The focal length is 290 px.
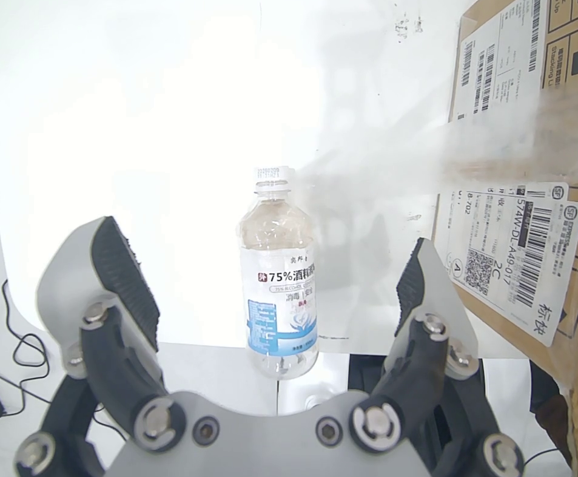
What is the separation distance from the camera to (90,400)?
78 millimetres

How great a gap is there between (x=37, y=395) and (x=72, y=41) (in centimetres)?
135.2

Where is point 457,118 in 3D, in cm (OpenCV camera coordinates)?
(14.2, -10.1, 24.5)

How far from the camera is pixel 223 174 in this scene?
0.27 metres

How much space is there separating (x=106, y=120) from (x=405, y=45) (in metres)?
0.28

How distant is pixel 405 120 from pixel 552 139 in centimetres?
12.8

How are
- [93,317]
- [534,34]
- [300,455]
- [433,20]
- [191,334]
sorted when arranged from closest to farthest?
[300,455] → [93,317] → [534,34] → [433,20] → [191,334]

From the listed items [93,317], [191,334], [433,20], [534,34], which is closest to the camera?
[93,317]

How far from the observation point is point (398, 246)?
29.0 centimetres

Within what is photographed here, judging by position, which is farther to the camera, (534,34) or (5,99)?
(5,99)

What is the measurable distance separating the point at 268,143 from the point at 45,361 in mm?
1258

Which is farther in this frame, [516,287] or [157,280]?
[157,280]

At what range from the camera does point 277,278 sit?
0.22 metres

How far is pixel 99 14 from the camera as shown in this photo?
0.23 m

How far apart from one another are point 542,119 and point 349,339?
24.6 centimetres

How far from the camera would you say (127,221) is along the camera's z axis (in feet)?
0.92

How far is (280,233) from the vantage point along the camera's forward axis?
0.21 m

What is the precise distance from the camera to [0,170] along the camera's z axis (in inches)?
10.27

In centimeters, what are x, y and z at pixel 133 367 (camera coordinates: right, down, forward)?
(-4.0, 3.3, 7.2)

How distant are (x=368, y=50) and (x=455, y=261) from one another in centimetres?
19.5

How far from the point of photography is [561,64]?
13.8cm

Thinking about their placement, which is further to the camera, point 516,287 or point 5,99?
point 5,99

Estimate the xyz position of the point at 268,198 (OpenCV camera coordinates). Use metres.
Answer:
(-0.016, -0.031, 0.229)
